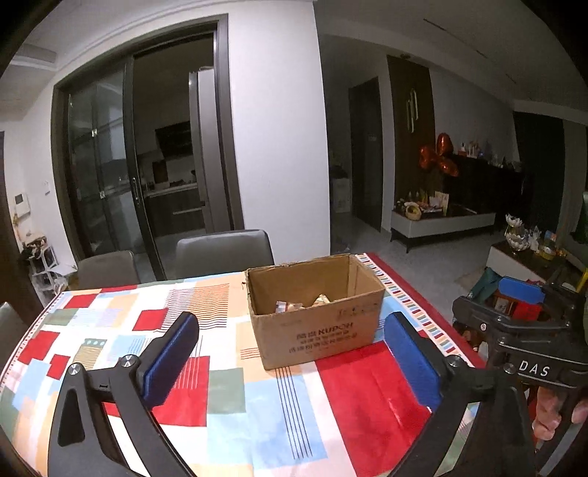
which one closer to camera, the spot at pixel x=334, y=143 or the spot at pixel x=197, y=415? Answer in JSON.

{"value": "spot at pixel x=197, y=415"}

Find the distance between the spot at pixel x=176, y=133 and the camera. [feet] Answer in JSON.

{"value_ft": 9.3}

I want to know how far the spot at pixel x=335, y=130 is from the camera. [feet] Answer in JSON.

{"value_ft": 10.8}

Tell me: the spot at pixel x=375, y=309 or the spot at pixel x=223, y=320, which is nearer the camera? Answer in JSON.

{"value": "spot at pixel x=375, y=309"}

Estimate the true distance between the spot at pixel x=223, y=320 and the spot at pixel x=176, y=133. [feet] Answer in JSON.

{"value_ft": 11.3}

